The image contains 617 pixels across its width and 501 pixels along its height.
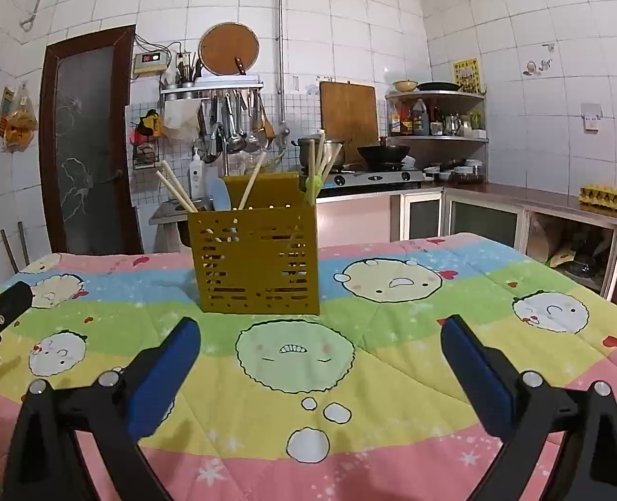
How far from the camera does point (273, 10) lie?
56.23 inches

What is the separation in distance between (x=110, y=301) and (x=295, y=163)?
60.18 inches

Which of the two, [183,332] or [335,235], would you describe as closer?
[183,332]

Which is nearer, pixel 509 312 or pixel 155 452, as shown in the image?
pixel 155 452

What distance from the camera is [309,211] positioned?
0.318 meters

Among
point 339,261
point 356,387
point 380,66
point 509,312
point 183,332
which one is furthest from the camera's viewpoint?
point 380,66

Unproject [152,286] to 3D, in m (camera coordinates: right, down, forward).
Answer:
(-0.246, 0.060, 0.415)

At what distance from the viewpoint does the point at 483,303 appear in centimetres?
30.1

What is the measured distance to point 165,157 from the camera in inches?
58.08

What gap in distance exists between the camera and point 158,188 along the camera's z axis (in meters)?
1.508

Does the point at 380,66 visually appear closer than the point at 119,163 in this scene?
No

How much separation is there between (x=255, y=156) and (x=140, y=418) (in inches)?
66.78

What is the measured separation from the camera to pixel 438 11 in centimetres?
167.2

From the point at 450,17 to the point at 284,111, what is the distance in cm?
165.7

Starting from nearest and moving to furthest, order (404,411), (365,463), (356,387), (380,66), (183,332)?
(183,332), (365,463), (404,411), (356,387), (380,66)

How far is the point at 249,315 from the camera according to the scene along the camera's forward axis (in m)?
0.340

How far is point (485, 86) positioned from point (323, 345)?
219.4cm

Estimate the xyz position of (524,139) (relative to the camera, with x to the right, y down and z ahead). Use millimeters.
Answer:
(1407, -700, 1434)

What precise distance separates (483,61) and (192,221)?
2252 millimetres

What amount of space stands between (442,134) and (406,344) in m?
1.922

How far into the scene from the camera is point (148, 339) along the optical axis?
0.288 m

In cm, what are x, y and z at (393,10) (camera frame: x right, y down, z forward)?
(68.0, -194.5, 172.0)

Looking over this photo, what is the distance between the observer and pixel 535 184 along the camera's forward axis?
144.1 cm
